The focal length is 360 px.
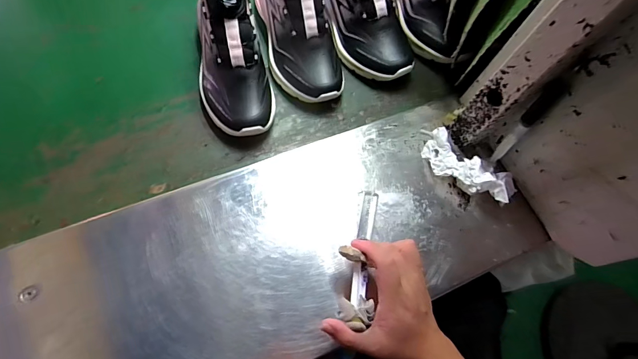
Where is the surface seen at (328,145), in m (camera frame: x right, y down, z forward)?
(0.012, -0.044, 0.476)

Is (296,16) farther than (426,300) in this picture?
Yes

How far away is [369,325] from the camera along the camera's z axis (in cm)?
34.2

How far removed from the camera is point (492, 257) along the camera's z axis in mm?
434

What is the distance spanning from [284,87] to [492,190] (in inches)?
12.22

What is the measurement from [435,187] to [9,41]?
0.61 meters

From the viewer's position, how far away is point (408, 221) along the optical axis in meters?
0.44

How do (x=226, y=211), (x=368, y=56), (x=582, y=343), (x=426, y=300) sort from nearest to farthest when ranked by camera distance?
1. (x=426, y=300)
2. (x=226, y=211)
3. (x=368, y=56)
4. (x=582, y=343)

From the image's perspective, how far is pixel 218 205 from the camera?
0.42 m

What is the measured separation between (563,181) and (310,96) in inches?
12.66

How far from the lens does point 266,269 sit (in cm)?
39.7

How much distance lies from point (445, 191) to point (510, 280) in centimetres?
65.6

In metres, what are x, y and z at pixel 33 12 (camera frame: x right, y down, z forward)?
(-0.415, -0.241, 0.514)

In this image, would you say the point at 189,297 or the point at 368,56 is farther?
the point at 368,56

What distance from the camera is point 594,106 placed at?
13.64 inches

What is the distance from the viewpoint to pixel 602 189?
369 millimetres

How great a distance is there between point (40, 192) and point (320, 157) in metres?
0.34

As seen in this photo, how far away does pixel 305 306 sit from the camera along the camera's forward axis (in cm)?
38.5

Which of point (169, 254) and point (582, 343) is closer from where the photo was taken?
point (169, 254)

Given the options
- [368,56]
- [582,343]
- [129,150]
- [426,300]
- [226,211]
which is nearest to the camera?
[426,300]

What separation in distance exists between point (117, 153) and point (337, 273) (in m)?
0.32

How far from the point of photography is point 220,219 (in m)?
0.41

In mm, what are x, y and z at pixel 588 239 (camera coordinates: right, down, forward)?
(300, 67, 405)
